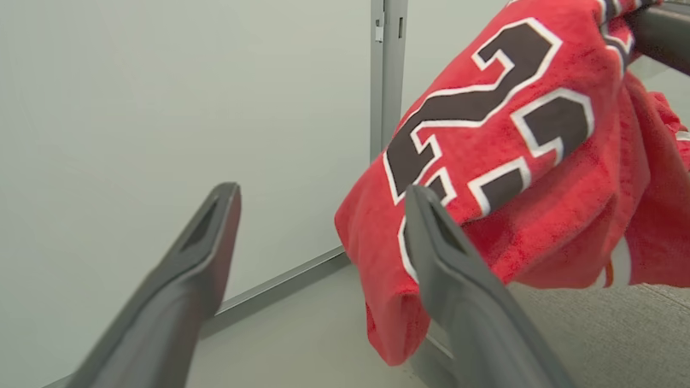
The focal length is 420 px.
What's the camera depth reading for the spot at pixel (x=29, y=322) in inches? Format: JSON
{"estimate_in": 21.1}
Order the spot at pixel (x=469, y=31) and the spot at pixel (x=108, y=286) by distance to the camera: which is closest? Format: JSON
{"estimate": "spot at pixel (x=108, y=286)"}
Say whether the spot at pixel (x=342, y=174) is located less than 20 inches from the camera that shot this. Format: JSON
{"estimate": false}
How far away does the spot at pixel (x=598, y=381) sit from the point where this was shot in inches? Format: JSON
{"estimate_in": 16.7}
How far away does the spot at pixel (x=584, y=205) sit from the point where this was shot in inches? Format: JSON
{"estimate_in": 6.2}
